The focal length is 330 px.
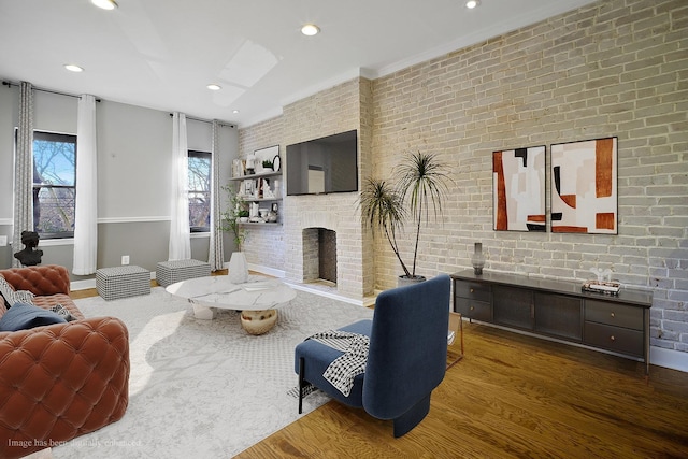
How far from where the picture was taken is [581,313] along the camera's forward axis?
8.50 feet

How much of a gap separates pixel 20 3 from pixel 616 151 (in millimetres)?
5151

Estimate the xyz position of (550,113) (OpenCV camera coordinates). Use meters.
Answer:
(1.89, -1.06, 3.03)

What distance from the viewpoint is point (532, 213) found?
10.4 ft

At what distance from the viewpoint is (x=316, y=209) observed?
4.97 m

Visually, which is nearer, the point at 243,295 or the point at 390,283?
the point at 243,295

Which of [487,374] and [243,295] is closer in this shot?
[487,374]

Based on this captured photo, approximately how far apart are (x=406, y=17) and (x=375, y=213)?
88.2 inches

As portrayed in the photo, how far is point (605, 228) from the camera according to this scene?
2.79 metres

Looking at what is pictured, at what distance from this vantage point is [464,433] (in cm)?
185

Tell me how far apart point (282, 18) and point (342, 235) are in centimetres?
260

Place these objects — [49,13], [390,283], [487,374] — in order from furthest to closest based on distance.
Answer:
[390,283] → [49,13] → [487,374]

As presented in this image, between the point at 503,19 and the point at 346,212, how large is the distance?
2.69 m

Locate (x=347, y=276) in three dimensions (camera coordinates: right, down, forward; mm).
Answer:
(51, 647, 4555)

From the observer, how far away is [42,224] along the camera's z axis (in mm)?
4887

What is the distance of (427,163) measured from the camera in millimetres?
3834

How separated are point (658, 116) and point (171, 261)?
6063 millimetres

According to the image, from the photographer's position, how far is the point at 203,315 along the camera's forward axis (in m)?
3.66

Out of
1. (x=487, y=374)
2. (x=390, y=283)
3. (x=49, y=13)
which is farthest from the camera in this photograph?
(x=390, y=283)

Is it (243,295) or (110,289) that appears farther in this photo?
(110,289)

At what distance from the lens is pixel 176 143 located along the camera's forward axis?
19.7 ft

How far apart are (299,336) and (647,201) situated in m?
3.12

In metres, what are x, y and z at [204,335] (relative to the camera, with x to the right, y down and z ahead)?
(-1.35, 1.03, 3.24)
